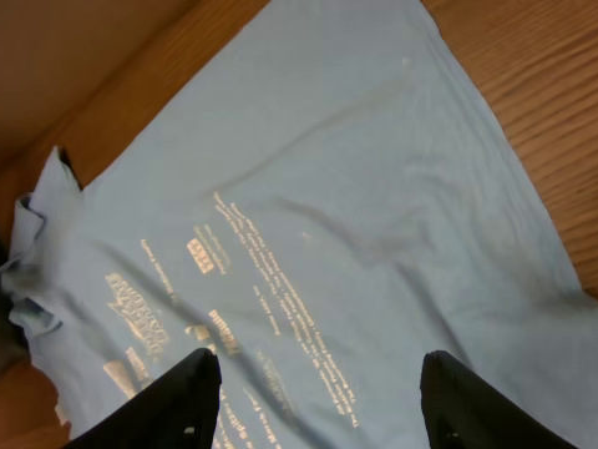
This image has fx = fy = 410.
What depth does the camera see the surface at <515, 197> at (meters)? approx. 0.308 meters
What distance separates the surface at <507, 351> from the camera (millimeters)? approx. 309 millimeters
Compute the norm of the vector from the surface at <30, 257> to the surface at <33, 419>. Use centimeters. approx. 22.9 centimeters
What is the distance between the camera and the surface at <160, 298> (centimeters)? approx. 47.9 centimeters
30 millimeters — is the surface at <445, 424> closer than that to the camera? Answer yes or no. no
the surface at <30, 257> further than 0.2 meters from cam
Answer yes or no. yes
